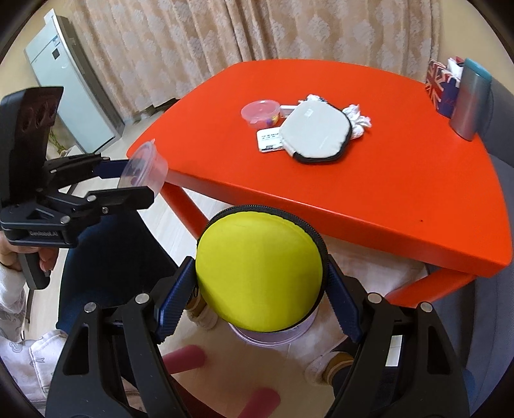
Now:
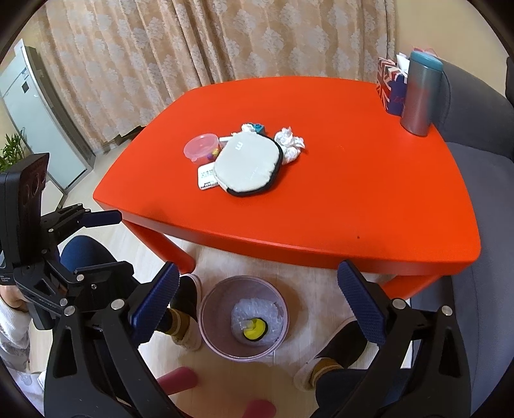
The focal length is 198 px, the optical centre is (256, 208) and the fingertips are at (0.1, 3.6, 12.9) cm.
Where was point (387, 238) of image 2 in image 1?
[442, 226]
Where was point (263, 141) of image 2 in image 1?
[334, 112]
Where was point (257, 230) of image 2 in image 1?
[327, 199]
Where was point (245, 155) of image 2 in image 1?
[315, 122]
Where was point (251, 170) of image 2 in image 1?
[321, 138]
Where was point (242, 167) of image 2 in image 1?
[311, 133]
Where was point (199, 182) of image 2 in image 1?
[260, 145]
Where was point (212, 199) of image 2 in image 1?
[275, 162]
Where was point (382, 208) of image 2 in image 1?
[439, 198]
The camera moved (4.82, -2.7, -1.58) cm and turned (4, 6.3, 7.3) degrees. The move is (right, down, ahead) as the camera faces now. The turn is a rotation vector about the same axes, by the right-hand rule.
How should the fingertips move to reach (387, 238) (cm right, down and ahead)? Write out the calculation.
Match in image 1: (442, 226)
Lens distortion: too large to triangulate
Depth by eye ≈ 17.7 cm
Right of the camera ≈ 14.0 cm
Down from the camera ≈ 3.3 cm
From the fingertips = (right, down, depth) − fingertips = (14.0, 3.3, 17.7) − (0.1, 3.6, 12.9) = (13.9, -0.3, 4.8) cm
If I closed now, would that point be between the fingertips? no
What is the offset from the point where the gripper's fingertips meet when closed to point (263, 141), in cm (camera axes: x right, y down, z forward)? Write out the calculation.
Match in image 1: (334, 112)
Lens distortion: too large to triangulate
Depth by eye ≈ 24.1 cm
Right of the camera ≈ 0.9 cm
Down from the camera ≈ -8.4 cm
From the fingertips = (right, down, depth) − fingertips = (0.9, -8.4, 24.1) − (0.1, 3.6, 12.9) = (0.8, -12.0, 11.2) cm
If I closed now, would that point be between the fingertips? no
